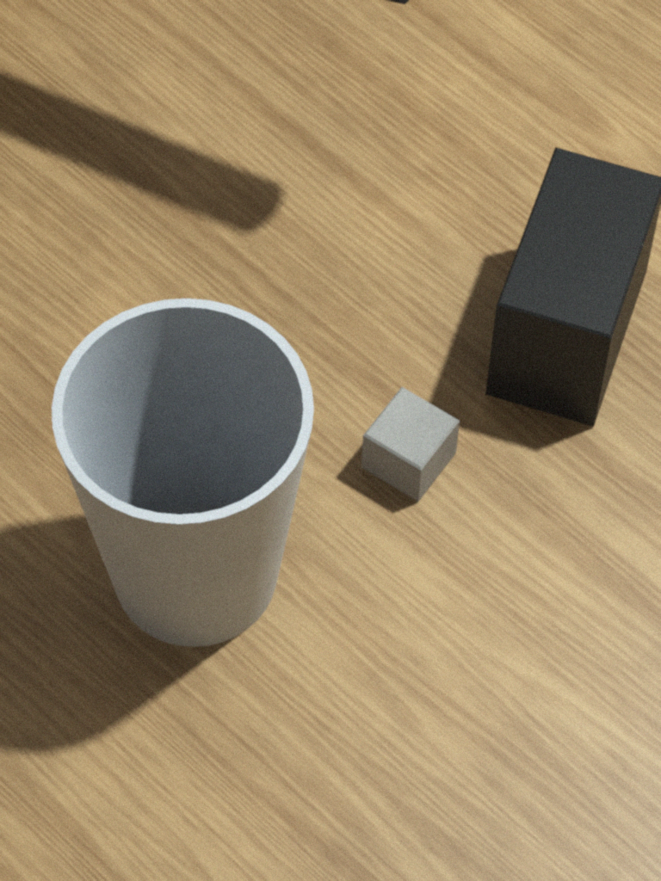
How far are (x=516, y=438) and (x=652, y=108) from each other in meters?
0.15

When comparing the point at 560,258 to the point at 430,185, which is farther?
the point at 430,185

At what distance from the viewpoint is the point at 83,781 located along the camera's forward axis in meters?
0.78

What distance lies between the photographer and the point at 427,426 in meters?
0.82

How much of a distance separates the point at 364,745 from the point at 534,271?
159 millimetres

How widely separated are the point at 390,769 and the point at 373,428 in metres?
0.11

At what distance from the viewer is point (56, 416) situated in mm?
728

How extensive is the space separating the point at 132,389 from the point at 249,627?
0.299 feet

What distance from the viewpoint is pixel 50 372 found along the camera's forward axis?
85.6cm

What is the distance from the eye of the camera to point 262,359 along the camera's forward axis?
752 millimetres

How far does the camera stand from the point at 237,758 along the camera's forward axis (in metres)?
0.79

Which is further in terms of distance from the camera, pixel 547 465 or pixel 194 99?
pixel 194 99

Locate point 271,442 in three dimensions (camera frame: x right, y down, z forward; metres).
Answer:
(-0.018, 0.001, 0.778)

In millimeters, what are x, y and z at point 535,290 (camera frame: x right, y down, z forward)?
(65, -47, 807)

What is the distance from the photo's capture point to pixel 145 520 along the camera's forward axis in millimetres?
712

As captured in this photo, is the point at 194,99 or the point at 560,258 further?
the point at 194,99

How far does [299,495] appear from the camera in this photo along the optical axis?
834 mm
